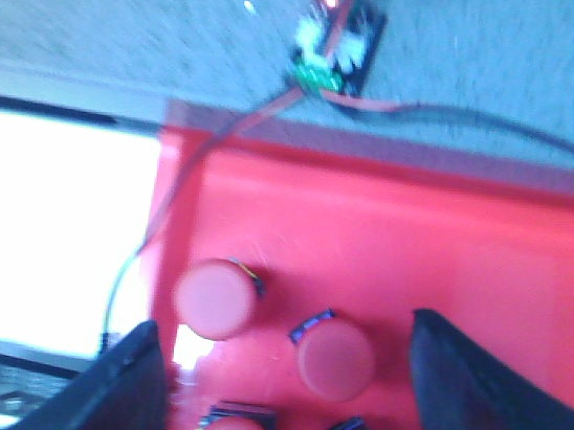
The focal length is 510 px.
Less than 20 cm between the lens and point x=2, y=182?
no
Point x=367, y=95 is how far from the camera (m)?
It's 0.234 m away.
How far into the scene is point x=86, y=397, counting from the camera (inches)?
It's 3.2 in away.
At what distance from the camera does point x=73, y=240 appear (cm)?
The depth is 31.2 cm.
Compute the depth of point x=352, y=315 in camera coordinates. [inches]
The depth is 12.3 in.
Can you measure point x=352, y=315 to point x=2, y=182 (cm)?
Roughly 22.7 cm in a straight line.
